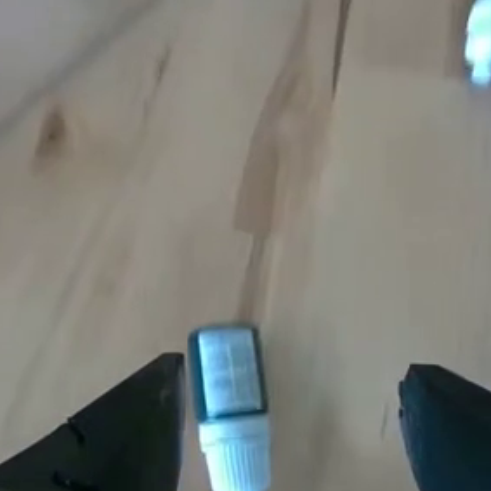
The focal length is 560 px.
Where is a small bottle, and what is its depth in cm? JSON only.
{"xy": [226, 356], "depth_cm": 13.7}
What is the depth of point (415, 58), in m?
0.18
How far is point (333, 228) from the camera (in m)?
0.17
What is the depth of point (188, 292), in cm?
16.0
